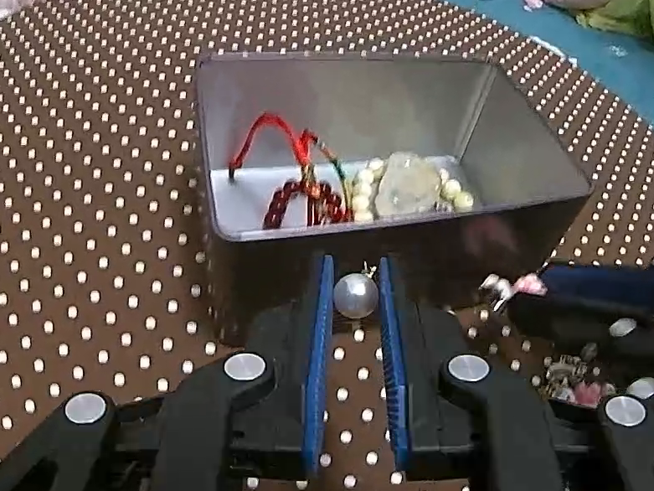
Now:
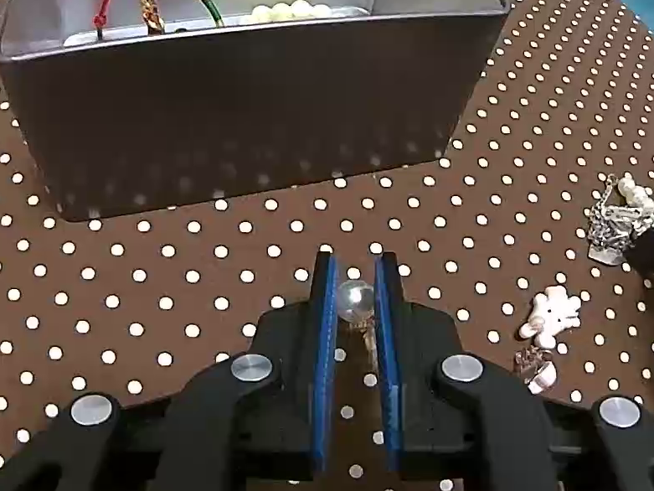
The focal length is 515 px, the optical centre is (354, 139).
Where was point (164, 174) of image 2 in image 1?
hidden
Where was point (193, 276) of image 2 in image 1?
[338, 394]
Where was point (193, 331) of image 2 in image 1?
[341, 437]
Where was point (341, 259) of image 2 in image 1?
hidden
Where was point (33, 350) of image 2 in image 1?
hidden
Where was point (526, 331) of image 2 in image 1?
hidden
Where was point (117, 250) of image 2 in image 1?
hidden
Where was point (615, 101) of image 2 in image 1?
[653, 234]
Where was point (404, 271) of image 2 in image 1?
hidden
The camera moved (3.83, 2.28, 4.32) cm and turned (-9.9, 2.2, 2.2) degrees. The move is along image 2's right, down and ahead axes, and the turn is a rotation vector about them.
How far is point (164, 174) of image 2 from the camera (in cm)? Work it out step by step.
Same point in image 1: hidden, so can't triangulate
Depth by eye ≈ 14.5 cm
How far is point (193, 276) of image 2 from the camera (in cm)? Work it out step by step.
Same point in image 1: (338, 394)
Lens distortion: too large to triangulate
Depth by eye ≈ 14.5 cm
